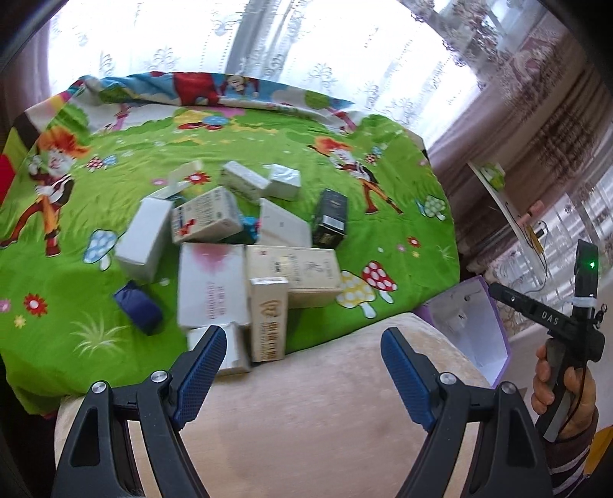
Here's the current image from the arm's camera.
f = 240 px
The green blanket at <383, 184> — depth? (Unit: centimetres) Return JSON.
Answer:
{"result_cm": 50.3}
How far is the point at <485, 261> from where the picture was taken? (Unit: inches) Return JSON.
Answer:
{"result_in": 54.9}
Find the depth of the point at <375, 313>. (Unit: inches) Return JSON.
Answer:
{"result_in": 11.8}
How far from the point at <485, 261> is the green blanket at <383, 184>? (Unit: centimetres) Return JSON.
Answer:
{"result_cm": 150.1}
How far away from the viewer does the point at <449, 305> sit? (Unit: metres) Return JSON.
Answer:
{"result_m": 0.541}
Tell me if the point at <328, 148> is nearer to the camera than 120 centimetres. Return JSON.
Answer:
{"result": true}
